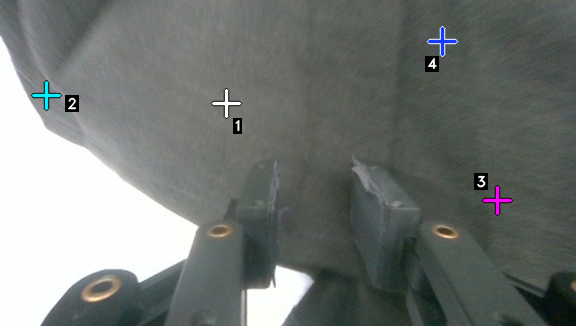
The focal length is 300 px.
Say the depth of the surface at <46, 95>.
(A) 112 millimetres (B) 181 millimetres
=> B
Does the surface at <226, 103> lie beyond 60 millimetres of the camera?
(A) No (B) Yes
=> B
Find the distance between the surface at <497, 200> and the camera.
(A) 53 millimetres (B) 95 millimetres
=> B
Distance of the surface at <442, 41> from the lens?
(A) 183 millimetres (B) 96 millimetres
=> B
